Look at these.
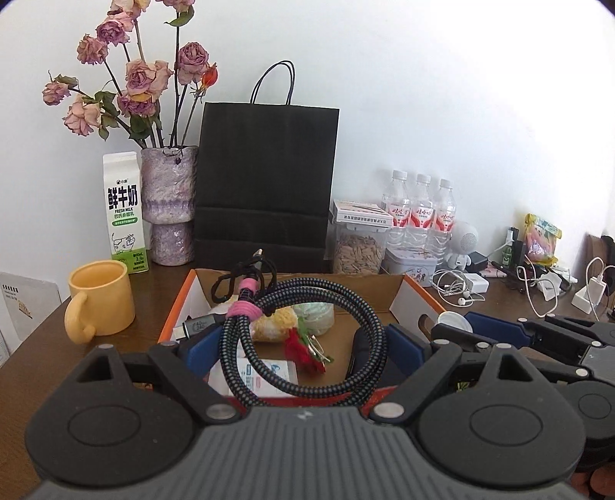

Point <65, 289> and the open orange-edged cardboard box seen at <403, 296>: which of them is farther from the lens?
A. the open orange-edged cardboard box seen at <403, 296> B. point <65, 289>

B. point <65, 289>

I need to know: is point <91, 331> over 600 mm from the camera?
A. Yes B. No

B. No

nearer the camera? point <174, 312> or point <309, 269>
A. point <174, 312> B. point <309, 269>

A. point <174, 312>

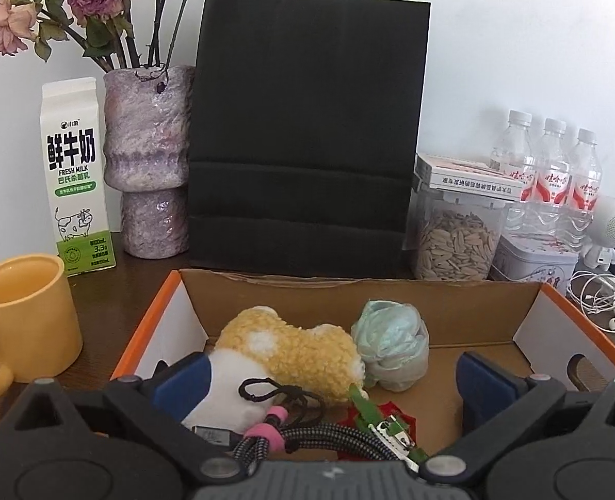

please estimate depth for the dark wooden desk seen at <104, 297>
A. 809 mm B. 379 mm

B. 379 mm

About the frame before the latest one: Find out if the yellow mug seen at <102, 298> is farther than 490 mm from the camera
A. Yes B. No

B. No

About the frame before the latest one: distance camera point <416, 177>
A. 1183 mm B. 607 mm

B. 607 mm

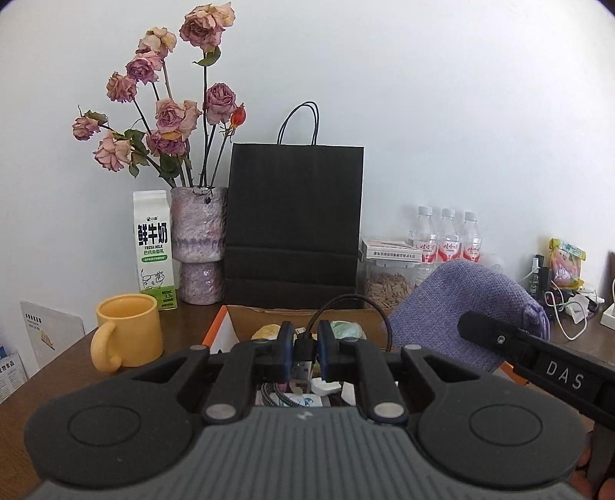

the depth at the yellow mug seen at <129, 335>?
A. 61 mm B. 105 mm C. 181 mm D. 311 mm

D. 311 mm

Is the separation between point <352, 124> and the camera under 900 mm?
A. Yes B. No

A. Yes

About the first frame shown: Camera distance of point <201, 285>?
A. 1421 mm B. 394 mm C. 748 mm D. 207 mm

B. 394 mm

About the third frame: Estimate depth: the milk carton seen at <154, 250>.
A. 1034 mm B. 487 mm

B. 487 mm

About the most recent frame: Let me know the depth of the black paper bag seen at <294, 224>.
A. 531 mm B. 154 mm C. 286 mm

A. 531 mm

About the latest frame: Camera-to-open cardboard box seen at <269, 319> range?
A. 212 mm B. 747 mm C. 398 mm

C. 398 mm

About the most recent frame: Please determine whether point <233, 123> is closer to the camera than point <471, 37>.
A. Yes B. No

A. Yes

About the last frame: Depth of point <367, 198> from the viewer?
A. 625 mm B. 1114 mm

A. 625 mm

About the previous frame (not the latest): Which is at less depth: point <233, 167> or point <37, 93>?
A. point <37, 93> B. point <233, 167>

B. point <233, 167>

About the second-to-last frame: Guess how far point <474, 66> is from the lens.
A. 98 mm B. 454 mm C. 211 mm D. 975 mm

B. 454 mm

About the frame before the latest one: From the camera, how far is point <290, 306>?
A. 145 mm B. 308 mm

B. 308 mm

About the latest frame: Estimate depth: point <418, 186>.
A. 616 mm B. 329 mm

A. 616 mm

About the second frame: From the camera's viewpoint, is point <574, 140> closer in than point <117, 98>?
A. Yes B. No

B. No

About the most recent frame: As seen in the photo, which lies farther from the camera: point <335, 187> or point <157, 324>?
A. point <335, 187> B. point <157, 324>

A. point <335, 187>

